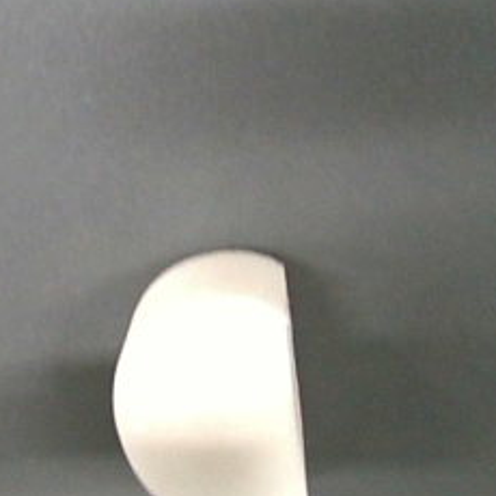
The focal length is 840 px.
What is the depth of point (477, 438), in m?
0.221
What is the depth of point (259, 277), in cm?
20.0
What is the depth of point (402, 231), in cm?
20.2
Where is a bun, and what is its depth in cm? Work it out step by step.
Pixel: (214, 397)
Endpoints: (112, 410), (298, 390)
Apparent size = sqrt((298 - 112)^2 + (410 - 390)^2) = 187 px
Real size: about 4.4 cm
Distance = focal length * real size / apparent size = 840 * 4.4 / 187 = 19.8 cm
